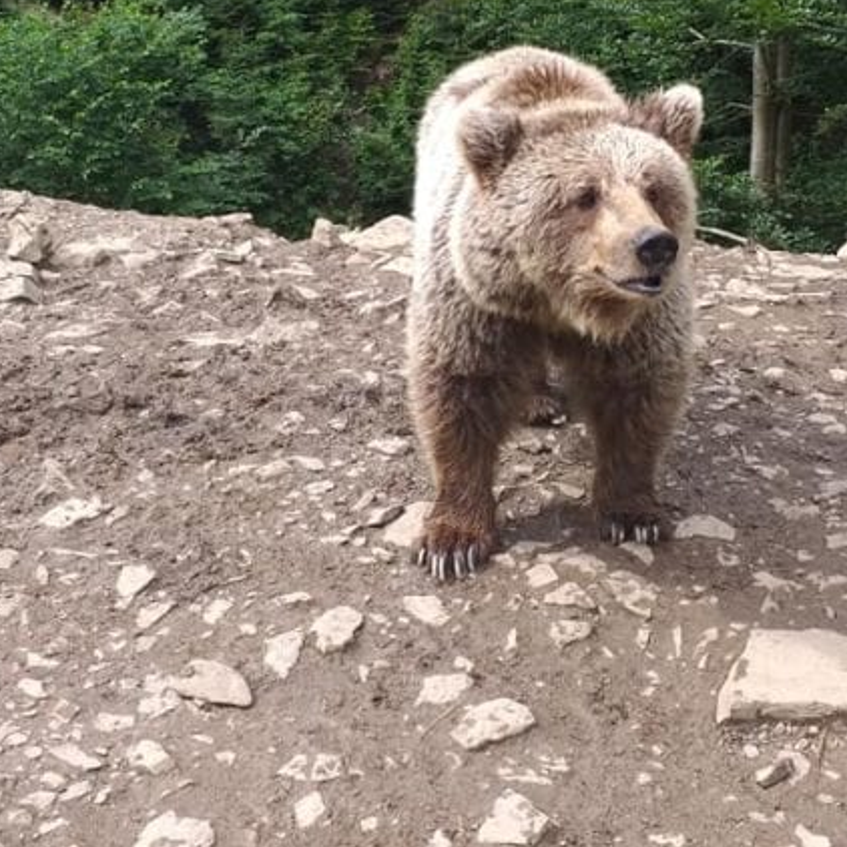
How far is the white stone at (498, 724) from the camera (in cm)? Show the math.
Edge pixels: (452, 737), (530, 709)
Physical size ≈ 19.7 cm
Size in pixels = √((530 − 452)² + (737 − 709)²) = 83 px
Focal length ≈ 1100 px
Depth = focal length × physical size ÷ size in pixels = 1100 × 19.7 ÷ 83 = 261.1 cm
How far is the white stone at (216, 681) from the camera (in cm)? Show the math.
Edge pixels: (170, 680), (250, 688)
Physical size ≈ 19.9 cm
Size in pixels = √((250 − 170)² + (688 − 680)²) = 80 px
Depth = focal length × physical size ÷ size in pixels = 1100 × 19.9 ÷ 80 = 273.6 cm
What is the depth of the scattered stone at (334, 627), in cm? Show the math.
Edge pixels: (310, 628), (362, 628)
Physical size ≈ 13.7 cm
Size in pixels = 362 − 310 = 52 px
Depth = focal length × physical size ÷ size in pixels = 1100 × 13.7 ÷ 52 = 289.8 cm
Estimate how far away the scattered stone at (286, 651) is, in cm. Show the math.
Edge pixels: (295, 629), (275, 679)
Physical size ≈ 13.7 cm
Size in pixels = √((295 − 275)² + (679 − 629)²) = 54 px
Depth = focal length × physical size ÷ size in pixels = 1100 × 13.7 ÷ 54 = 279.1 cm
